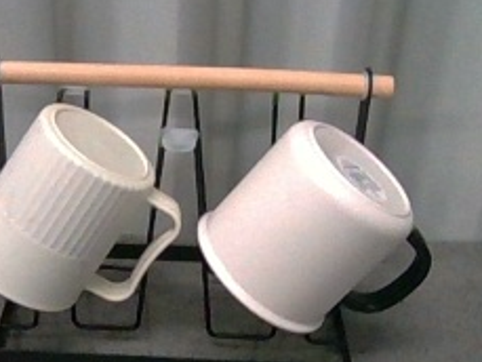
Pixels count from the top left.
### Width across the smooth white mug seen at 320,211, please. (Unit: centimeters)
11.0 centimeters.

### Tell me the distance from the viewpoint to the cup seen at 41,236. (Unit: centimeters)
46.1 centimeters.

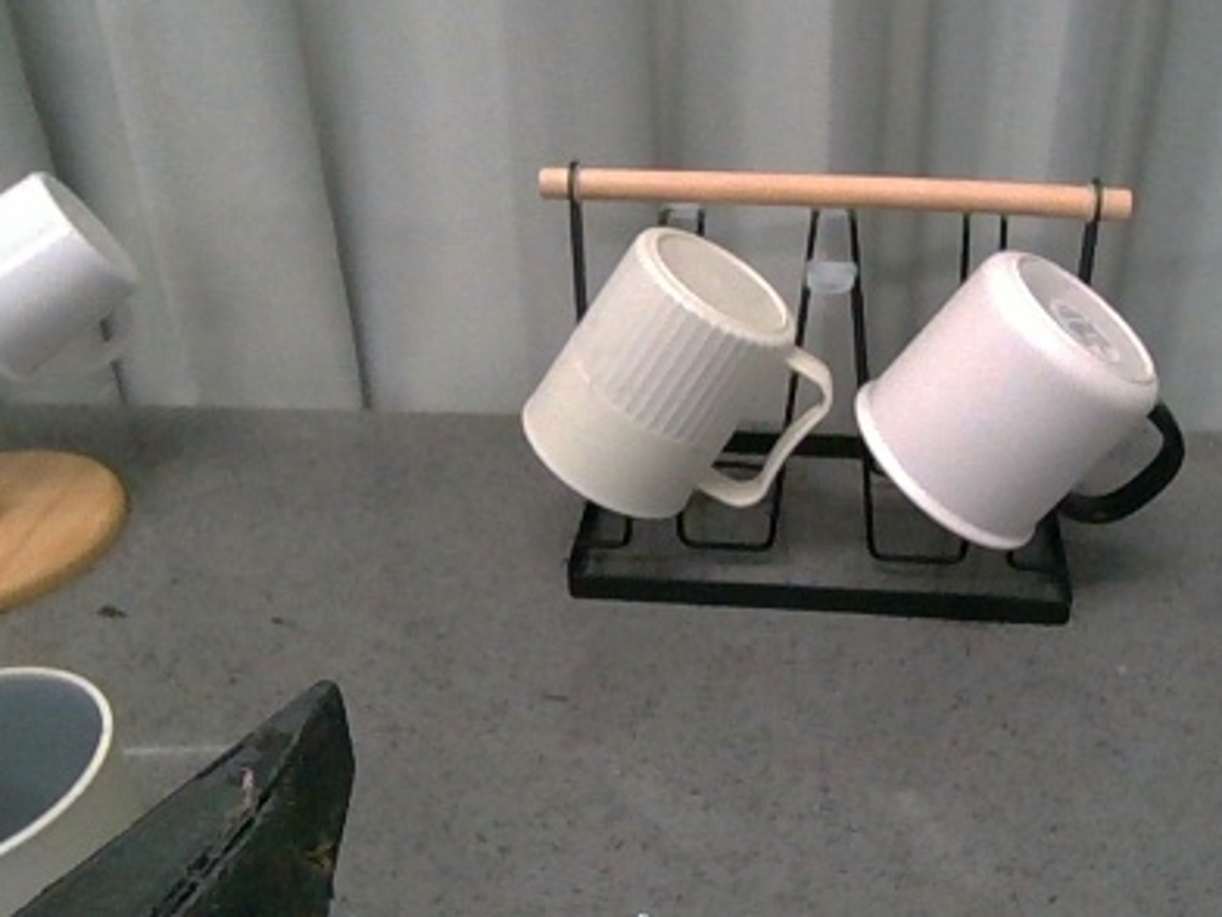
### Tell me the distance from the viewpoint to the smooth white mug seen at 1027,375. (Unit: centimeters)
45.8 centimeters.

